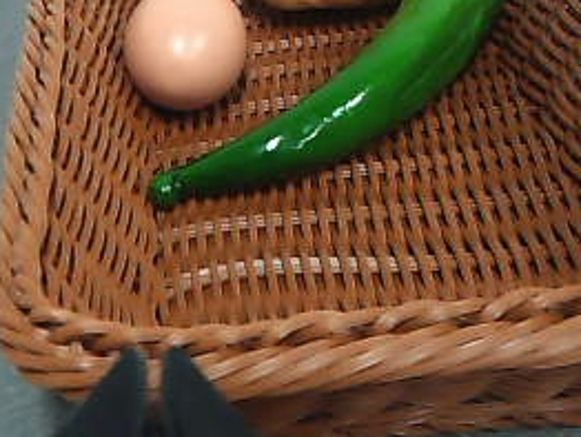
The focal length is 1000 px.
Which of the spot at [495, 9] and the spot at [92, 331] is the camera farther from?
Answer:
spot at [495, 9]
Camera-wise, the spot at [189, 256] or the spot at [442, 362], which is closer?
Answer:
spot at [442, 362]
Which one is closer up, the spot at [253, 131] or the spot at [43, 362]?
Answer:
spot at [43, 362]
